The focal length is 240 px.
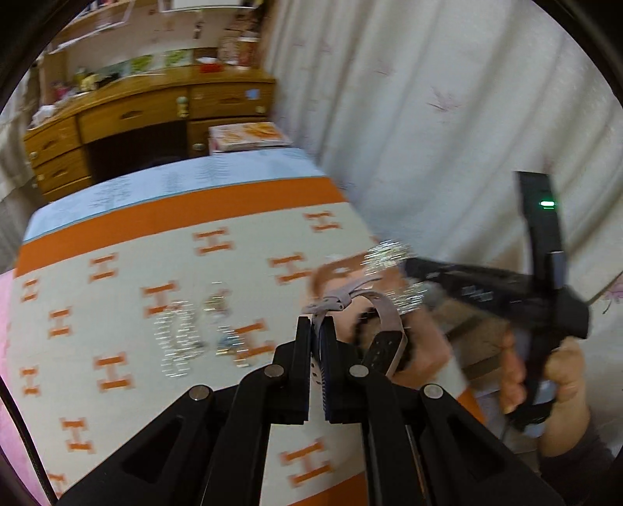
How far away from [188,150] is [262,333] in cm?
95.1

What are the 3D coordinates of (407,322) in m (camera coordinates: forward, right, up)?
(0.298, 0.131, -0.078)

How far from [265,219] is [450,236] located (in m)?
0.296

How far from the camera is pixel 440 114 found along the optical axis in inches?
11.46

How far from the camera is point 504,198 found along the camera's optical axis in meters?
0.239

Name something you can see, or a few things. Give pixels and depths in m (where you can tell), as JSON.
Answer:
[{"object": "peach tray", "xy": [335, 269], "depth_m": 0.300}, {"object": "pale pink watch strap", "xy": [384, 311]}]

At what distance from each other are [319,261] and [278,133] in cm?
63.8

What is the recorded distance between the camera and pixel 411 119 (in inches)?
12.97

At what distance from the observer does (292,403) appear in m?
0.069

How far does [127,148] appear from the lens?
2.274 feet

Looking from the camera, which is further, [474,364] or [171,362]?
[474,364]

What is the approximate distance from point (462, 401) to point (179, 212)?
1.704 feet

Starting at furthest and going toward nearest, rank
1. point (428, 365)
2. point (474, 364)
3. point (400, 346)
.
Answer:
point (474, 364) > point (428, 365) > point (400, 346)

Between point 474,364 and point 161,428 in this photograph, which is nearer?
point 161,428

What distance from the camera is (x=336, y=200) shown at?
43.2cm

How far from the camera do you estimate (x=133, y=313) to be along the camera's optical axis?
227 mm

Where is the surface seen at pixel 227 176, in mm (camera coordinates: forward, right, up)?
(406, -155, 164)

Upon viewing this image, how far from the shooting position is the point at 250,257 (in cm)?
31.6
